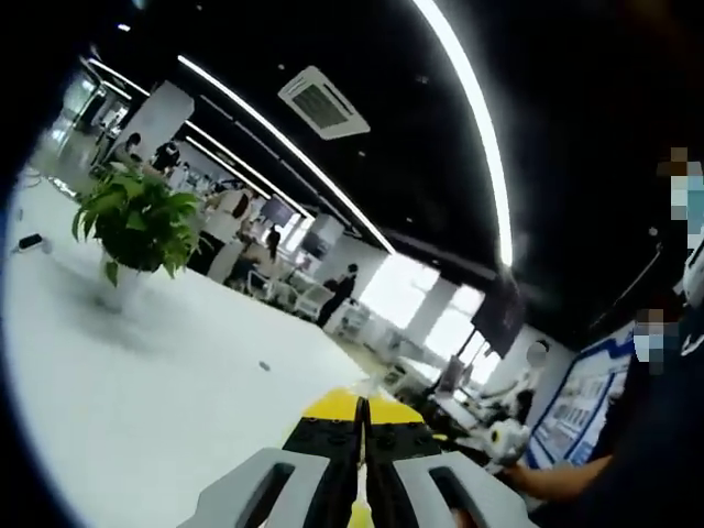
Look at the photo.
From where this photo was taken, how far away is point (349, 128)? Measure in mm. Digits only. 2028
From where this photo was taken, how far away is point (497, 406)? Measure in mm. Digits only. 1763
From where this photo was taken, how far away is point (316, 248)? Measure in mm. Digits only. 3966
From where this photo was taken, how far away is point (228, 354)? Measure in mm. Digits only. 543
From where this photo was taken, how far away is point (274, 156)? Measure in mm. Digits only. 4457
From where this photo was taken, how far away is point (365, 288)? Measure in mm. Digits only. 6155
